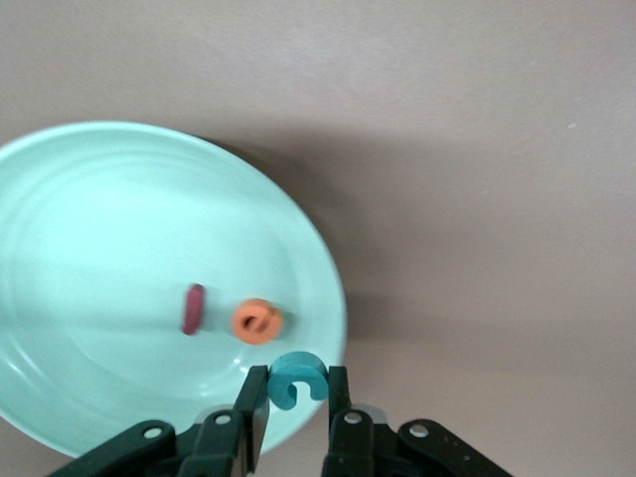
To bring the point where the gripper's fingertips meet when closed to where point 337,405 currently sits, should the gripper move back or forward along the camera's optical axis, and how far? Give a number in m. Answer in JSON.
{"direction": "back", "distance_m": 0.037}

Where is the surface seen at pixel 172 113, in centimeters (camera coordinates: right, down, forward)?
(-7.0, -6.1, 18.0)

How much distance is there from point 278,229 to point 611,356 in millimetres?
229

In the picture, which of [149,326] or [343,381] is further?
[149,326]

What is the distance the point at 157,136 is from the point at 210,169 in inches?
1.00

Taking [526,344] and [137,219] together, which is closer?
[137,219]

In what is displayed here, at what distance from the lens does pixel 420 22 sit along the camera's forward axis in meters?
0.173

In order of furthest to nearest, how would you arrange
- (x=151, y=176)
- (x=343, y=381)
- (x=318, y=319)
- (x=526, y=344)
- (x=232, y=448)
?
(x=526, y=344) > (x=318, y=319) > (x=151, y=176) > (x=343, y=381) > (x=232, y=448)

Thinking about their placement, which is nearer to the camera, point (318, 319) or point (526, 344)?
point (318, 319)

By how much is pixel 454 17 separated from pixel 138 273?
7.74 inches

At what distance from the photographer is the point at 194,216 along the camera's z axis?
189 millimetres

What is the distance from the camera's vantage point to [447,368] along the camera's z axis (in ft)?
0.787

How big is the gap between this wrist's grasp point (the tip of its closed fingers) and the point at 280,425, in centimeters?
6.8

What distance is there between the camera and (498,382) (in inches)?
9.69

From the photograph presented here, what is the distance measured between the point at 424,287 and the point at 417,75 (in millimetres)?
112

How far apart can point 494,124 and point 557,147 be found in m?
0.037

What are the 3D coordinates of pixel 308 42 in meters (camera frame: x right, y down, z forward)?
(-0.006, -0.091, 0.173)

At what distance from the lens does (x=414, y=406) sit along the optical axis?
0.817 feet

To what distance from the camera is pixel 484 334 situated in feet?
0.764

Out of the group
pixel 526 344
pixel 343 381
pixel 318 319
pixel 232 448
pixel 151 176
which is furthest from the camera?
pixel 526 344

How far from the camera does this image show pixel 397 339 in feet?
0.756

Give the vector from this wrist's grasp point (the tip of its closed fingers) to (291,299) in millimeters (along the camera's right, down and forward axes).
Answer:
(-5, -32, 41)

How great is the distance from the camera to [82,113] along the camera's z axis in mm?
178

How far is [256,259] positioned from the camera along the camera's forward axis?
0.198 meters

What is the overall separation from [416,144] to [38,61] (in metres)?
0.177

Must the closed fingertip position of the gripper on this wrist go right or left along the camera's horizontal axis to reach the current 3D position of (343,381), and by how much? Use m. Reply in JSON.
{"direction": "right", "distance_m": 0.019}

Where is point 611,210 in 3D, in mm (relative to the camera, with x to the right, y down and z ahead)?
(160, -18, 209)
